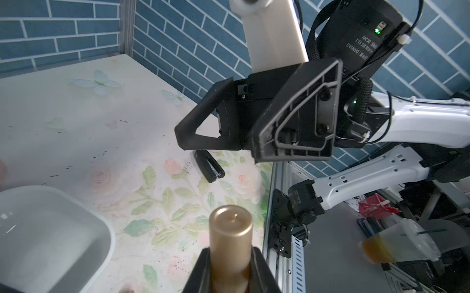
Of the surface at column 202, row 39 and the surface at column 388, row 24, the surface at column 388, row 24 is higher.
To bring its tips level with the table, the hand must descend 27.3 centimeters.
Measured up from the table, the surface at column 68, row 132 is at 0.0 centimeters.
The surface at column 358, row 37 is 38.5 centimeters above the table.
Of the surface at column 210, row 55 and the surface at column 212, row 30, the surface at column 212, row 30 is higher.
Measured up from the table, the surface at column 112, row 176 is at 0.0 centimeters.
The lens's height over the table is 36.5 centimeters.
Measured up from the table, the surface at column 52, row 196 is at 4.3 centimeters.
